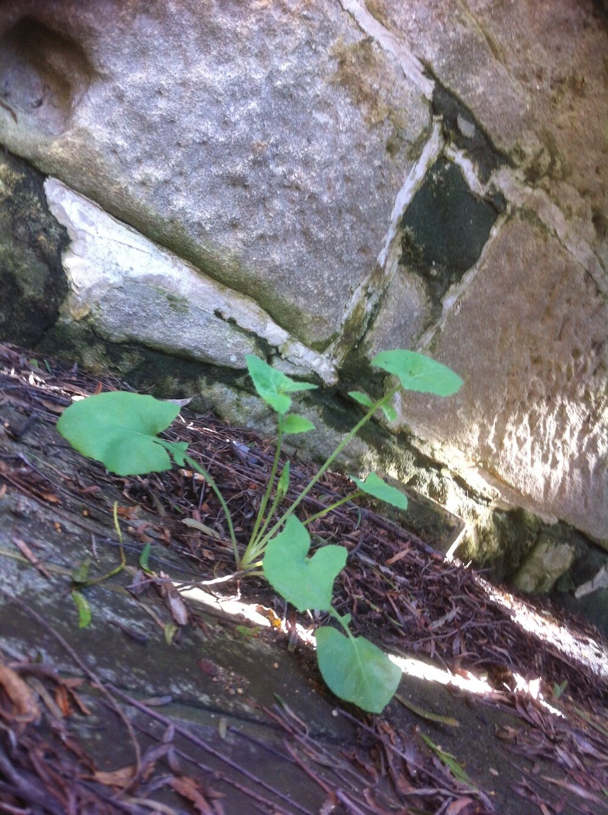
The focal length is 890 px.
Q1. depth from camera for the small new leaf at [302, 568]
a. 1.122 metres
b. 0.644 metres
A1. b

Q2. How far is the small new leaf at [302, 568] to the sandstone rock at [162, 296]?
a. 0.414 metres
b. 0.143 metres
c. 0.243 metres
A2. a

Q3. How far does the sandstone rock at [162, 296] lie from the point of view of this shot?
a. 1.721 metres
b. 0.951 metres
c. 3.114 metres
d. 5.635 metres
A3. b

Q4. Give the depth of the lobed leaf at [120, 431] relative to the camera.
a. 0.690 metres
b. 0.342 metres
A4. a

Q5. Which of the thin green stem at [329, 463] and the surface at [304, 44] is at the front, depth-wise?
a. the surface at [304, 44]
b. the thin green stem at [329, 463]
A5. b

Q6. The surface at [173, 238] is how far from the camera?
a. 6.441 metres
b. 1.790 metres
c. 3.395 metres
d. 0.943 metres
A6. d

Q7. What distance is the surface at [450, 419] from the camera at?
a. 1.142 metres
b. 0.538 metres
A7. a

